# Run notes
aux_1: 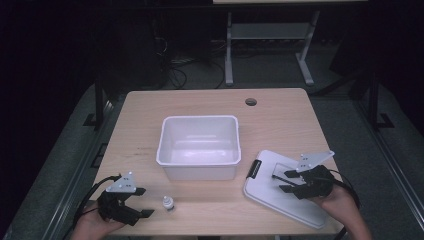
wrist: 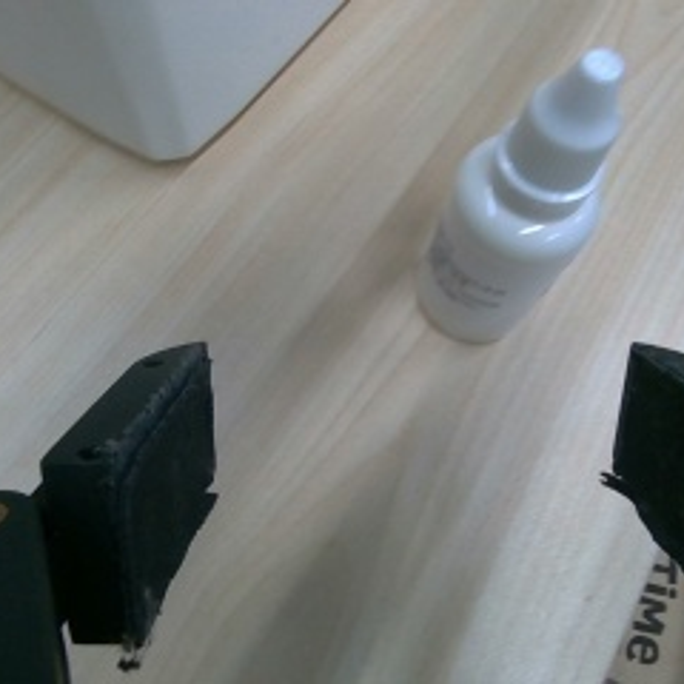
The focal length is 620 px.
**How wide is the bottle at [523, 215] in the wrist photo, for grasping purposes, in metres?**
0.029 metres

